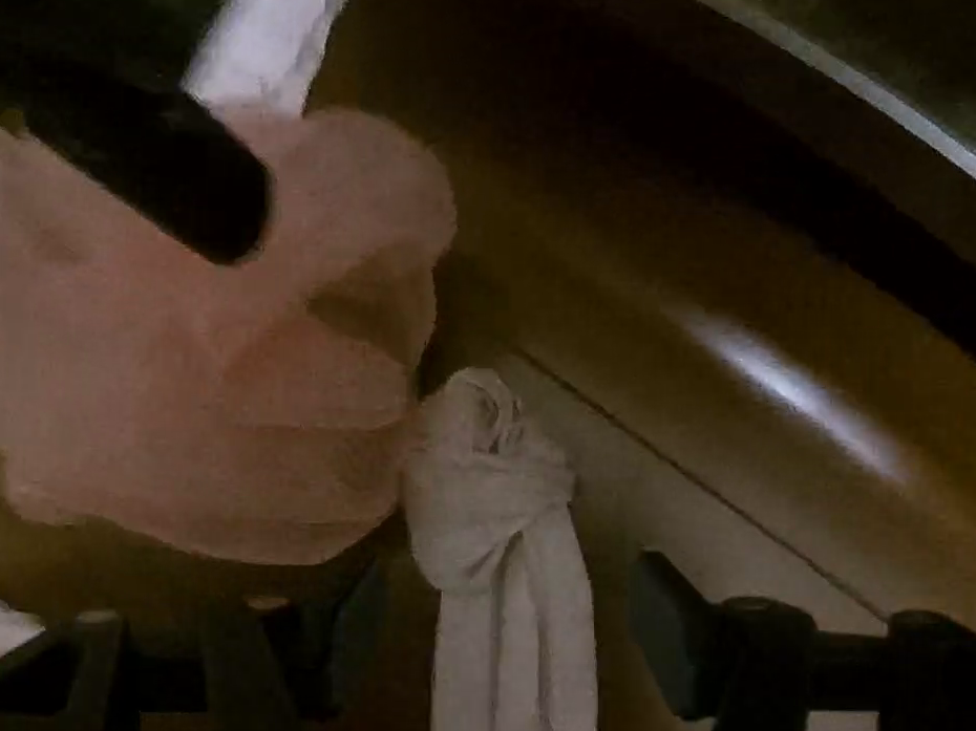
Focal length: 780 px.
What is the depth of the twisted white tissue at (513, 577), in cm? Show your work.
Real span ≈ 4.3 cm
Edge pixels: (431, 585), (587, 571)
Span in the image = sqrt((587 - 431)^2 + (585 - 571)^2) = 157 px
Distance from the camera = focal length * real span / span in the image = 780 * 4.3 / 157 = 21.4 cm
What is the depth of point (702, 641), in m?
0.10
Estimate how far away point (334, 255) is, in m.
0.16
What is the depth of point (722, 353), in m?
0.23
